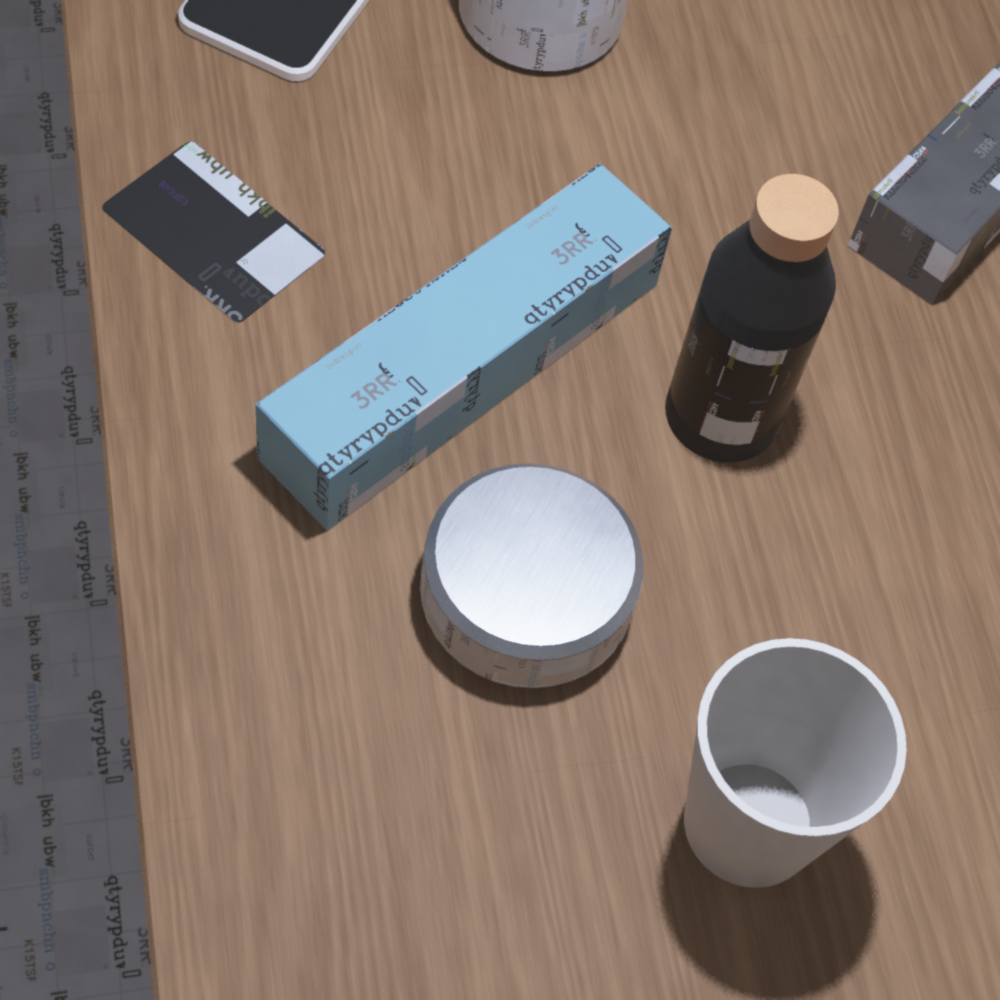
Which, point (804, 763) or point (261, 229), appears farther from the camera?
point (261, 229)

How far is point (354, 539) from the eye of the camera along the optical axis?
0.791 m

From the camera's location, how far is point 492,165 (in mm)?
890

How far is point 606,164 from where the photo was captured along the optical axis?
0.896m

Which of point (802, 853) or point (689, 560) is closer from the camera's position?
point (802, 853)

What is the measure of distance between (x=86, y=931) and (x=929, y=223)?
91.3 centimetres

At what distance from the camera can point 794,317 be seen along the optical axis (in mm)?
736

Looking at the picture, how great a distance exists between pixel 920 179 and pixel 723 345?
0.530 feet

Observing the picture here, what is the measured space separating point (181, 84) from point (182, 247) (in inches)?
3.61

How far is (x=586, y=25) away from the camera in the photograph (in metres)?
0.891

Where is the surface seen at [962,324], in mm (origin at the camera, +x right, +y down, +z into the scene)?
(204, -78, 871)

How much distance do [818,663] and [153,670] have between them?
25.3 centimetres

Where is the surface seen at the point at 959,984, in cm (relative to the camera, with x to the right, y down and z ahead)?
(16.9, 17.8, 72.4)

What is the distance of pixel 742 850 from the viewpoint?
2.268 ft

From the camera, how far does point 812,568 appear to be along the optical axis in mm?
804

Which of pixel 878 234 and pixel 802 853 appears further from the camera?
pixel 878 234

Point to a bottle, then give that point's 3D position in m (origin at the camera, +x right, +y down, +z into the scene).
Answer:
(755, 323), at (0.096, -0.066, 0.738)

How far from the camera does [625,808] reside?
0.746 meters

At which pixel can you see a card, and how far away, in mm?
[214, 231], 857 mm
